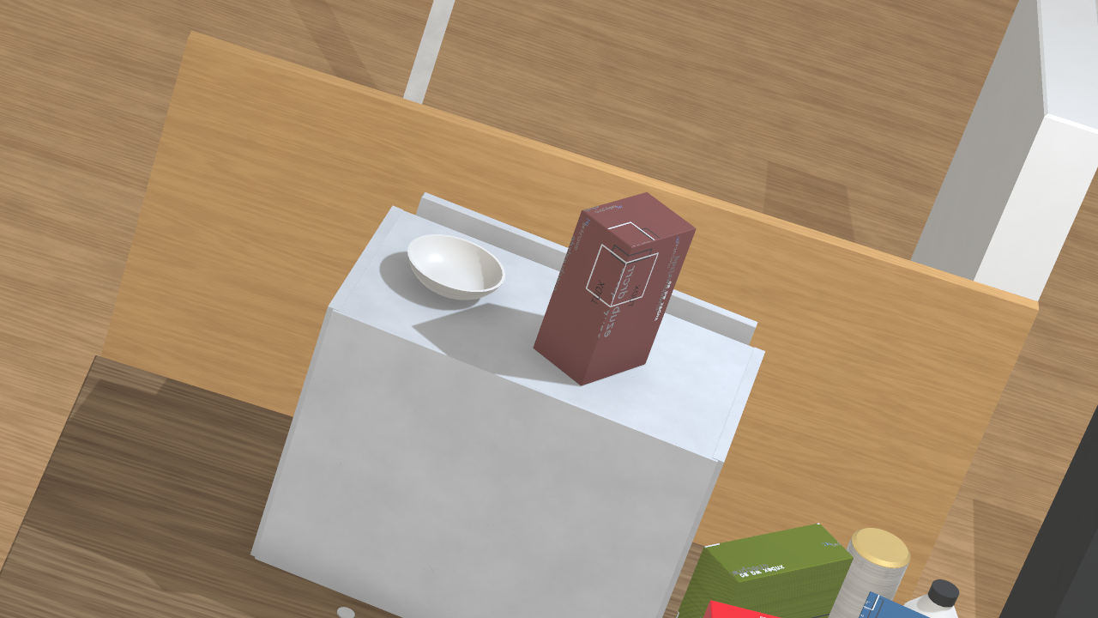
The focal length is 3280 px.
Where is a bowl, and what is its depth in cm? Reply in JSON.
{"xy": [455, 267], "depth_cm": 330.5}
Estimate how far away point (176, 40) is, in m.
5.653
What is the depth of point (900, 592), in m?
3.844
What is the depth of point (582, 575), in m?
3.249
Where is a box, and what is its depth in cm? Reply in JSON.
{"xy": [613, 287], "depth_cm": 314.0}
